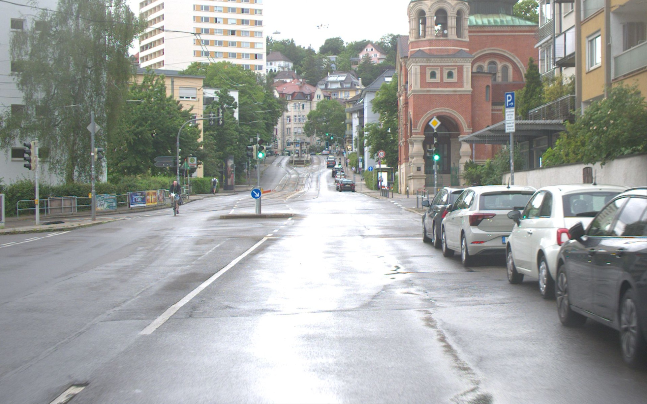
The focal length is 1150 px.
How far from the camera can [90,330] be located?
42.3ft

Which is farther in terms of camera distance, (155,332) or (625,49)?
(625,49)

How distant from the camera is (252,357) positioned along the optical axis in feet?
36.0

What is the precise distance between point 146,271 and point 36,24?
2258 inches

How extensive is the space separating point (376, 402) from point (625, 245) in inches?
120

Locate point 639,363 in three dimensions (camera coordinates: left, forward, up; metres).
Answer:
(-2.56, 9.28, -1.32)

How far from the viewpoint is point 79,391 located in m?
9.17

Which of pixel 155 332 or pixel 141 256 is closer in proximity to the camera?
pixel 155 332

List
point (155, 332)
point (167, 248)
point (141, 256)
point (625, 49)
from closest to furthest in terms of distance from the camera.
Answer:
point (155, 332)
point (141, 256)
point (167, 248)
point (625, 49)

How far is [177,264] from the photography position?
75.3ft

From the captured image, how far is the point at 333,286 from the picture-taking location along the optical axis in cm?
1793

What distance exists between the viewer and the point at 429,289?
17.8 meters

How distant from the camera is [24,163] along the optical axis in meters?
74.2

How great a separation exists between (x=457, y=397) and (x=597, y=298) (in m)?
2.58

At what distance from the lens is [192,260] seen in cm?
2404

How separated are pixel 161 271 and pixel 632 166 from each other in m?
13.0

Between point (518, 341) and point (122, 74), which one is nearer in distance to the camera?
point (518, 341)

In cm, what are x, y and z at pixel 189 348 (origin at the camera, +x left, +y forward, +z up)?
(132, 1150, -150)

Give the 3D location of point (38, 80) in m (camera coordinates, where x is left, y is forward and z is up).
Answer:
(16.83, 68.73, 6.95)

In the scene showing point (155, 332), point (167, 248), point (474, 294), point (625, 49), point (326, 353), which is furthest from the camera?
point (625, 49)

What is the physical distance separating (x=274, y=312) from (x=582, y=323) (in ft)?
14.2

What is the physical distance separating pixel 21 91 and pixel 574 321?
6612 centimetres

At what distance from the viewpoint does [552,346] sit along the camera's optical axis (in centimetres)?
1172
